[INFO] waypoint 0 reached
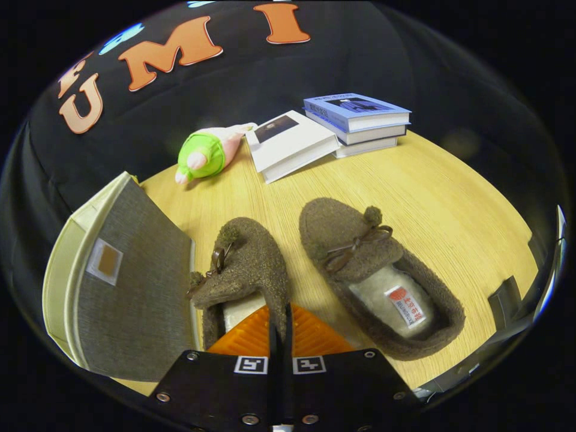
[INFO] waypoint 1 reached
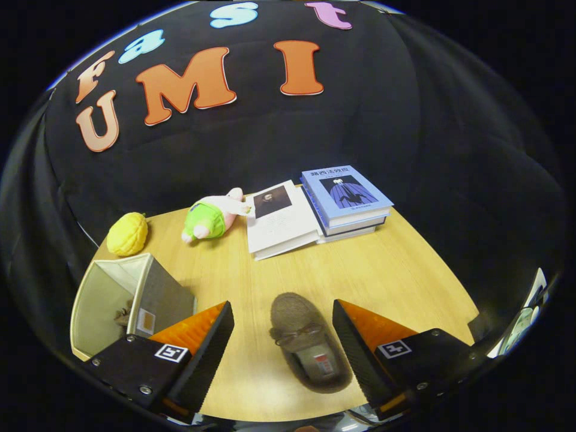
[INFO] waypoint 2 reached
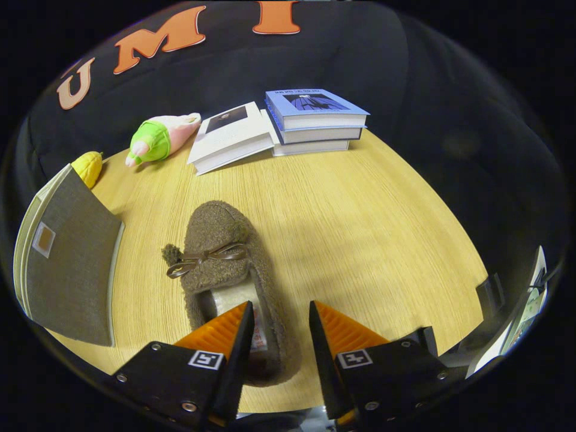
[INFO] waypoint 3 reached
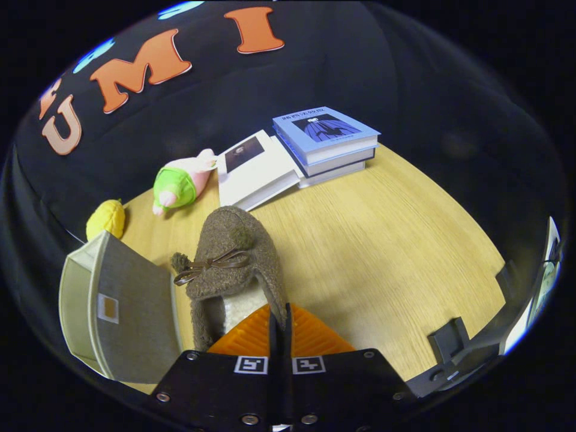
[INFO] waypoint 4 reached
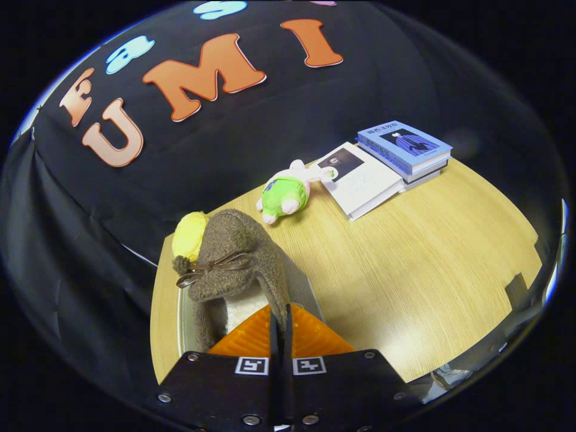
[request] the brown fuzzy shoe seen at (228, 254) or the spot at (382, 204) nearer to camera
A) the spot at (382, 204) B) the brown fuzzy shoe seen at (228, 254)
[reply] B)
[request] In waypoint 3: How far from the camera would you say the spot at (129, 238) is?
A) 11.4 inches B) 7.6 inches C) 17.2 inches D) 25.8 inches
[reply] C)
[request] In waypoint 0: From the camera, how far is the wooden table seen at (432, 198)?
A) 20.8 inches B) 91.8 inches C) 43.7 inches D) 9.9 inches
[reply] D)
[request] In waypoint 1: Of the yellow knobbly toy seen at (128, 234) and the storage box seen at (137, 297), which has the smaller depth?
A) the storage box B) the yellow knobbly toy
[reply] A)
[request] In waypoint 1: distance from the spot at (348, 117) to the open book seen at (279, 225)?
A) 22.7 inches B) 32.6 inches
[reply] A)
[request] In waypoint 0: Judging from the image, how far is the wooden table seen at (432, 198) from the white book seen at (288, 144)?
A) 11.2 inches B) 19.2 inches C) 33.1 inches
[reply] A)
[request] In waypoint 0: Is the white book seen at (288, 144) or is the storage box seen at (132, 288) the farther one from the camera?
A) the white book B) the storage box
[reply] A)
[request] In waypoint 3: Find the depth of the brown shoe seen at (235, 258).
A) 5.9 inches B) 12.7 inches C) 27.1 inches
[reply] A)
